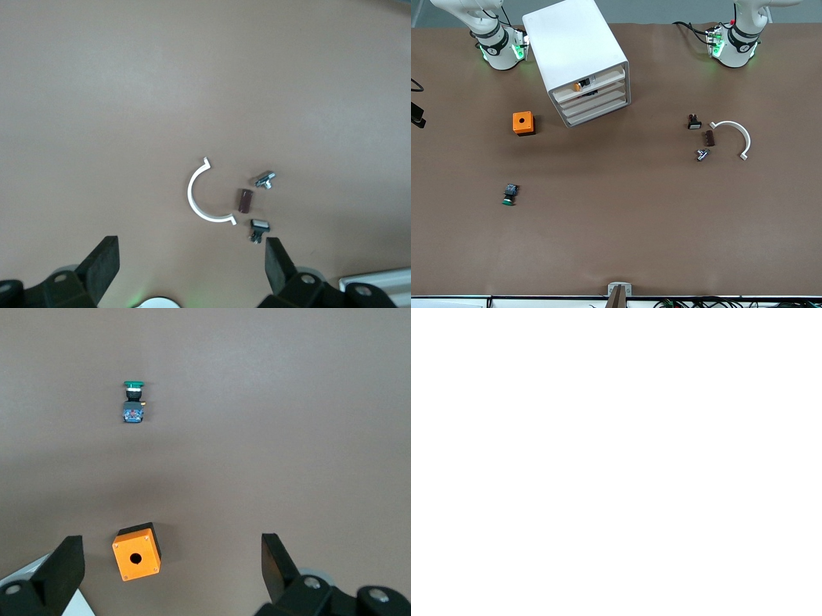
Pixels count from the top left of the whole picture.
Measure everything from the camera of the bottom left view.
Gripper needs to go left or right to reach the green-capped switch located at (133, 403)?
Easy: left.
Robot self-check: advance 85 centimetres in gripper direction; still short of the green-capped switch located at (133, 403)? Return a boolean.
False
